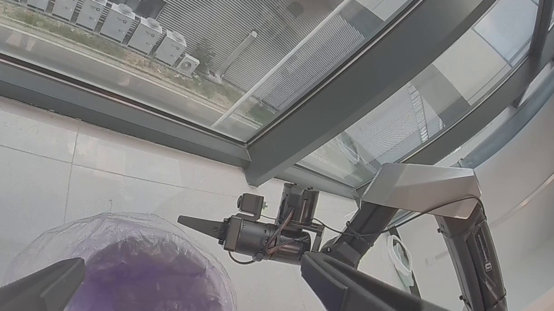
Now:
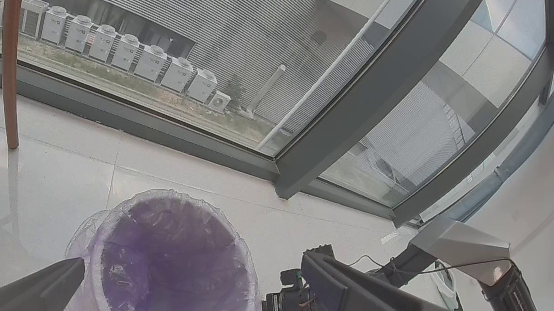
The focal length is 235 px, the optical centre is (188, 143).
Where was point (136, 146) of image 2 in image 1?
[96, 137]
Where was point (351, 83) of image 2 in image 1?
[333, 72]
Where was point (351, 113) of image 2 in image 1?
[330, 105]
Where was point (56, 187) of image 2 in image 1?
[7, 197]
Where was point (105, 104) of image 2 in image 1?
[60, 90]
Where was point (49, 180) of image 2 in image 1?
out of view
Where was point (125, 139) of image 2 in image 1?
[84, 129]
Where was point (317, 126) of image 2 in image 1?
[293, 114]
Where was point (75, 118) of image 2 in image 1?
[25, 107]
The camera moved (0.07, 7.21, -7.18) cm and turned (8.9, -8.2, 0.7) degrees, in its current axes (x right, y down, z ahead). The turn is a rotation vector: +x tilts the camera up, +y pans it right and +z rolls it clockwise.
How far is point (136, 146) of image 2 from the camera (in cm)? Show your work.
Same point in image 1: (96, 137)
Lens distortion: small
Without the rotation = (96, 137) rotated by (-8.9, 8.2, -0.7) degrees = (133, 174)
Shift in y = 174 - 146 = 28 px
Pixels from centre = 174 - 143 = 31 px
Depth = (focal length * move down - pixels from centre * move ahead) / shift = (235 * 7.21 - 31 * (-7.18)) / 28 = (1694.35 - (-222.58)) / 28 = 1916.93 / 28 = 68.5 cm
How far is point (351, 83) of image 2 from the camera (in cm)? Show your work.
Same point in image 1: (333, 72)
Lens distortion: too large to triangulate
Depth by eye ≈ 69.7 cm
